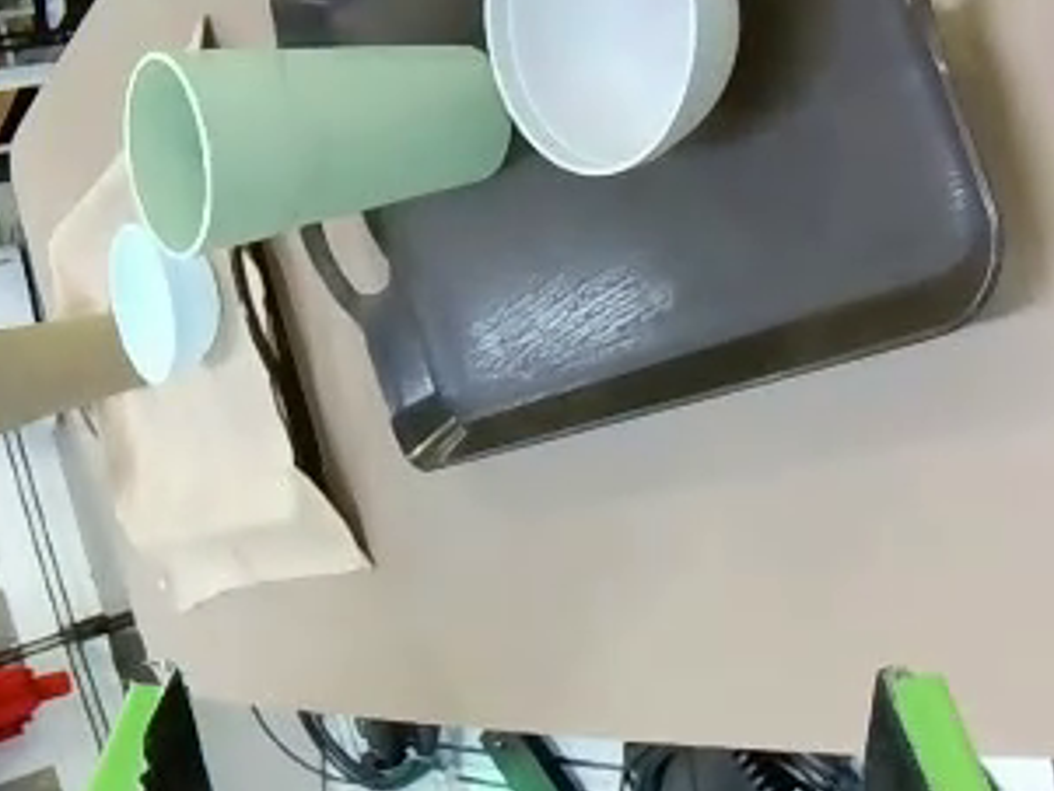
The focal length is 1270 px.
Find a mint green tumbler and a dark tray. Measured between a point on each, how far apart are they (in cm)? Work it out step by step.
Mint green tumbler: pixel (257, 141), depth ≈ 48.5 cm
Dark tray: pixel (817, 229), depth ≈ 45.7 cm
Gap across the image ≈ 21.5 cm
Depth gap = 48.5 - 45.7 = 2.8 cm
Total distance = √(gap across the image² + depth gap²) = √(21.5² + 2.8²) = 21.7 cm
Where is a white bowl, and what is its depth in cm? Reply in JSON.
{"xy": [614, 8], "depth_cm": 49.7}
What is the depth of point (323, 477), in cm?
82.6
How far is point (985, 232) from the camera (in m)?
0.395
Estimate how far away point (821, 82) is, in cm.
44.0
